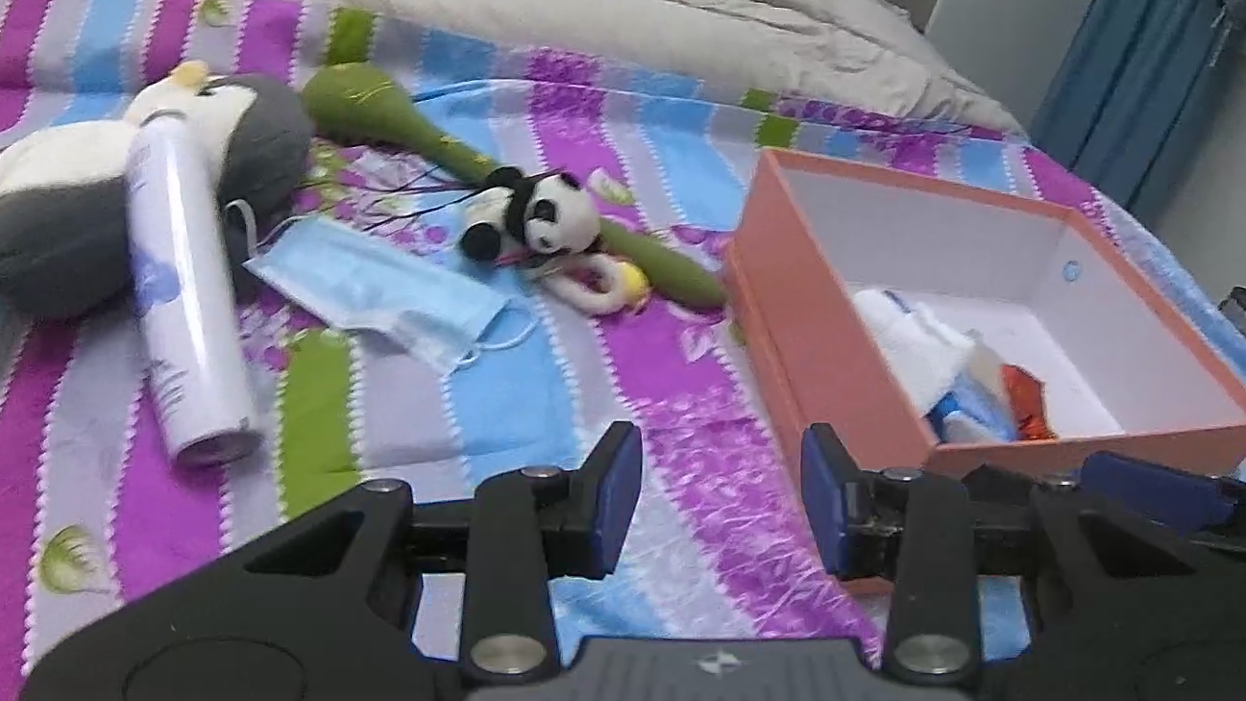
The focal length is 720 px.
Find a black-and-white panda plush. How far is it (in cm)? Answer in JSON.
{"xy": [545, 218], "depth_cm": 48.0}
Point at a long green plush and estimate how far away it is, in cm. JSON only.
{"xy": [353, 101], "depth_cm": 57.0}
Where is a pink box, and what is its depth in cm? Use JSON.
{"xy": [1025, 274], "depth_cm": 67.2}
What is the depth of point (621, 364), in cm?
47.4
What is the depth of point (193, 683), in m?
0.04
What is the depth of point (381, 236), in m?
0.50
